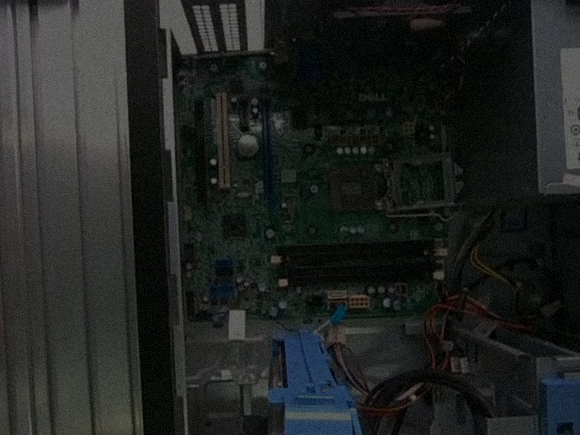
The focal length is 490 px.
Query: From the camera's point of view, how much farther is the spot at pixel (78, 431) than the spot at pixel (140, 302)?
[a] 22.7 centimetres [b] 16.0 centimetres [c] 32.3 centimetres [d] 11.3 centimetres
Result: b
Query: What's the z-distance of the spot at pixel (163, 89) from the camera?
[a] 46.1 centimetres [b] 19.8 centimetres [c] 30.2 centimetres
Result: c
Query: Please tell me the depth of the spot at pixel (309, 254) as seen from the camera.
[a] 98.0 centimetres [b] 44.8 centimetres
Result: b
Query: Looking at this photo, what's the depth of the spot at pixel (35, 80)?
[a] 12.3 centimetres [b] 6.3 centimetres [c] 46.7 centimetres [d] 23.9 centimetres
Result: c
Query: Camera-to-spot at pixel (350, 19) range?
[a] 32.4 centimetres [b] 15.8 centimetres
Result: a
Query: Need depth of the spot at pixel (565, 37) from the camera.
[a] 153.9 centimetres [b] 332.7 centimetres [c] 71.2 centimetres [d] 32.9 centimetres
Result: d
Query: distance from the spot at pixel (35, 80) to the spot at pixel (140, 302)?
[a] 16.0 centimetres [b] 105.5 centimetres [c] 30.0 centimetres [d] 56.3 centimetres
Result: c
